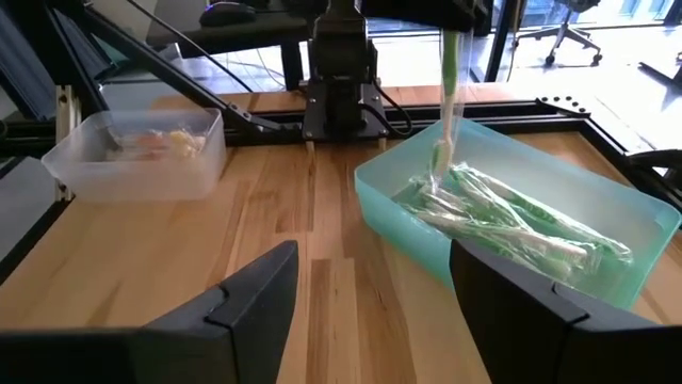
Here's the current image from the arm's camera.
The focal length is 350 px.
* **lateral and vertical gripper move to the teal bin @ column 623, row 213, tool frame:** Right 10.4 inches; down 3.3 inches.
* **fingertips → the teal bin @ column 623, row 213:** 13.8 inches.
